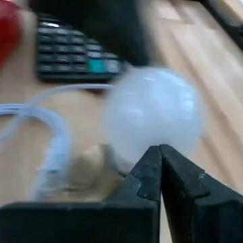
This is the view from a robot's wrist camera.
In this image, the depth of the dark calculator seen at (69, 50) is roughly 12 inches.
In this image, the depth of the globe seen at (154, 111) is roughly 5 inches.
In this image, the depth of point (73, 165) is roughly 9 inches.
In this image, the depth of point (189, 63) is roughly 15 inches.
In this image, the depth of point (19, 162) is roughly 9 inches.
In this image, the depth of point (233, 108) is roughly 13 inches.
